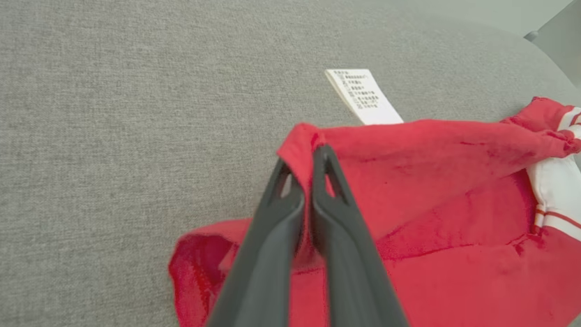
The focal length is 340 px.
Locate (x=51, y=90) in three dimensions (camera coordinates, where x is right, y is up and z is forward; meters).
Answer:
(-0.127, 0.039, 0.178)

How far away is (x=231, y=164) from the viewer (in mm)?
199

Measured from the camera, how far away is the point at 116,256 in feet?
0.511

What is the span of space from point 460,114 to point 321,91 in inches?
6.23

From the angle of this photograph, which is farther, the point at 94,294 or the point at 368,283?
the point at 94,294

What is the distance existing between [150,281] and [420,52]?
13.34 inches

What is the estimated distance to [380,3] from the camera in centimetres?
40.2

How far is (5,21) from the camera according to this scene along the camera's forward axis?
0.187m

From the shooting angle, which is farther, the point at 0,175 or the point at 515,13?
the point at 515,13

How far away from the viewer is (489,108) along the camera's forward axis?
0.358 metres

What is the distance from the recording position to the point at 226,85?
22.5 centimetres

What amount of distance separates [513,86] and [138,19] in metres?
0.440

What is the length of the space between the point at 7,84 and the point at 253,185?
0.138 m

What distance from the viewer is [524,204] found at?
0.969 ft

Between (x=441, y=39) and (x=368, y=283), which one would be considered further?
(x=441, y=39)

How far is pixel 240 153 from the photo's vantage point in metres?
0.204

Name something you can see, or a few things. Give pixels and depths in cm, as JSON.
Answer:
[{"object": "red garment", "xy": [451, 258], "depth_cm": 23.6}]

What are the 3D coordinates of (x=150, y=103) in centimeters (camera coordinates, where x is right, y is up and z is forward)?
(-8.1, 3.5, 19.7)
